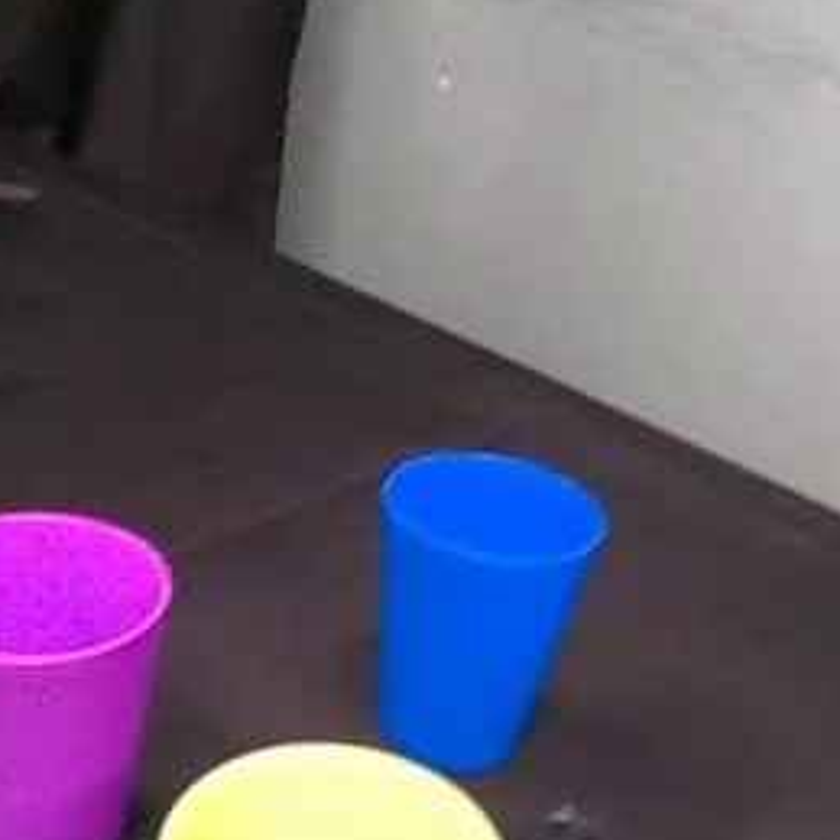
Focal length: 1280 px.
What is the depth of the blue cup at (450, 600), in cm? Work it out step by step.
Real span: about 5.3 cm
Edge pixels: (383, 572), (557, 645)
Apparent span = sqrt((557 - 383)^2 + (645 - 572)^2) = 189 px
Depth = focal length * real span / apparent span = 1280 * 5.3 / 189 = 35.9 cm
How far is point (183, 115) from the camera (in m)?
0.99
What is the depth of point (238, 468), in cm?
54.0
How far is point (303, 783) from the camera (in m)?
0.26
